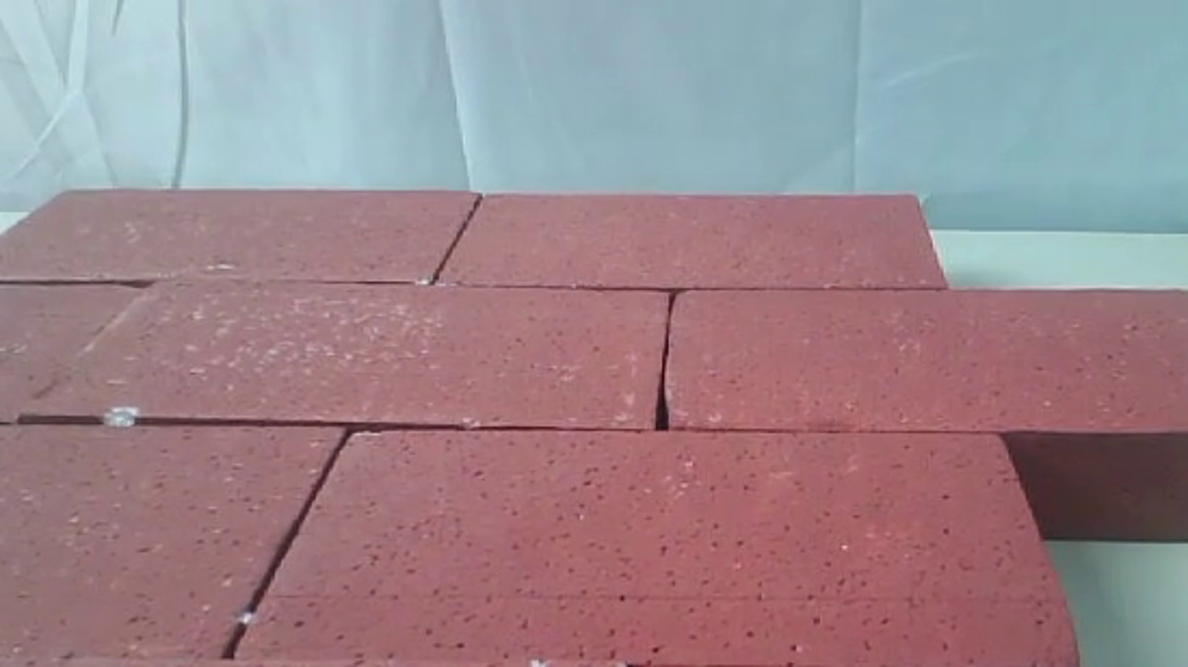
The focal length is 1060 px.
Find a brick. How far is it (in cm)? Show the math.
Pixel: (652, 544)
Edge pixels: (295, 542), (1045, 555)
Apparent span = sqrt((1045 - 295)^2 + (555 - 542)^2) = 750 px
True span: about 23.5 cm
Distance = focal length * true span / apparent span = 1060 * 23.5 / 750 = 33.2 cm
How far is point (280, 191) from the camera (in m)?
0.591
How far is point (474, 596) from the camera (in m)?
0.318
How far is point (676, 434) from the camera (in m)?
0.388
